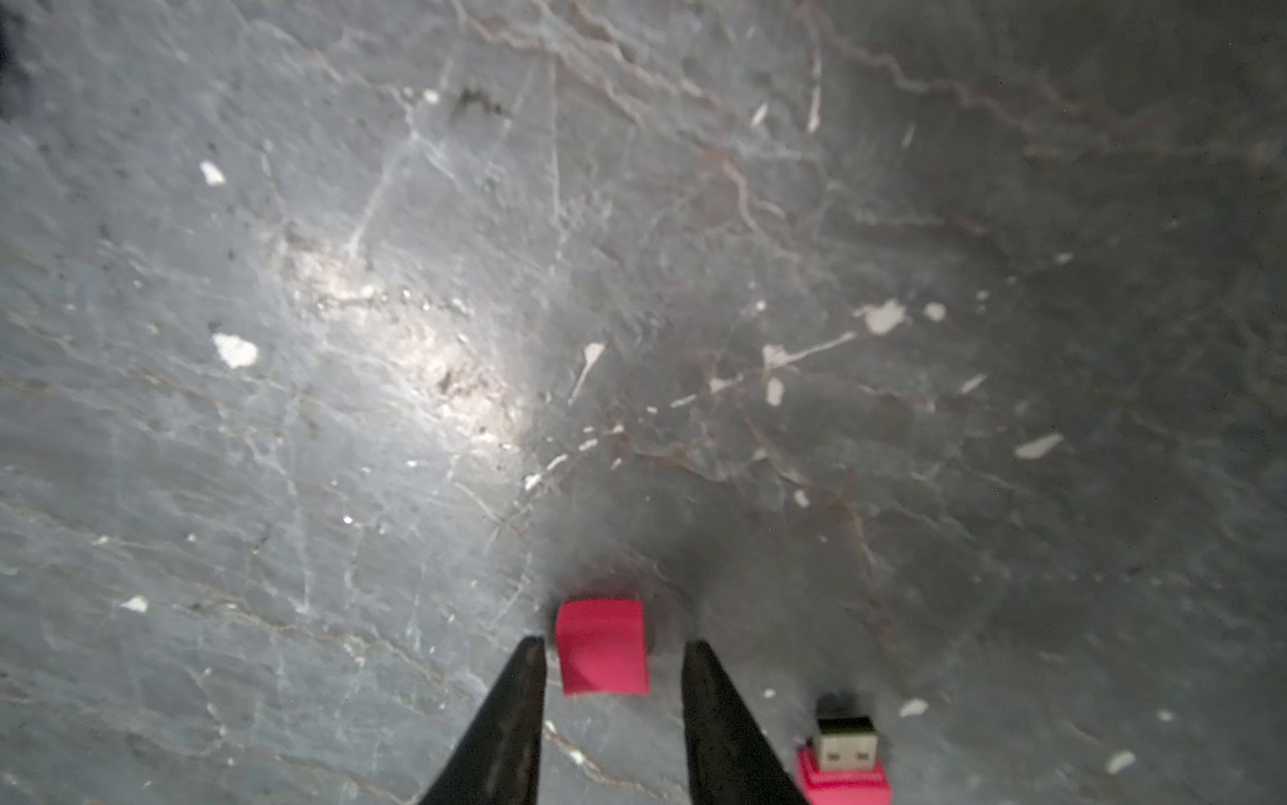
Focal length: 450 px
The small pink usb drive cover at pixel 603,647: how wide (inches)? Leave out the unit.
0.7
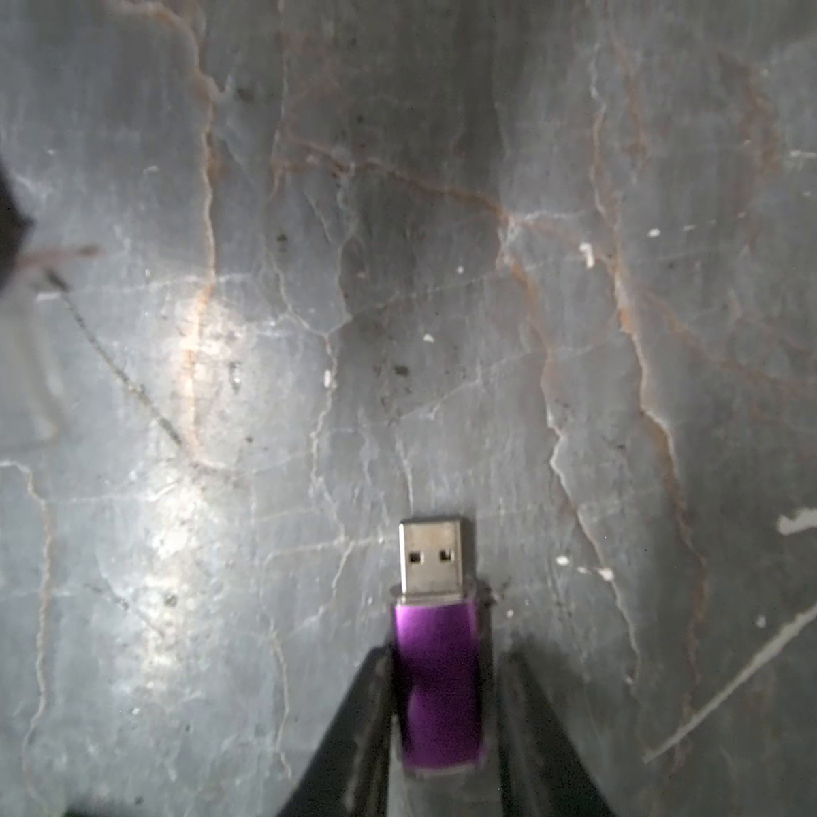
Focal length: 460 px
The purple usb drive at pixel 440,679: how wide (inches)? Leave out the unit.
0.7
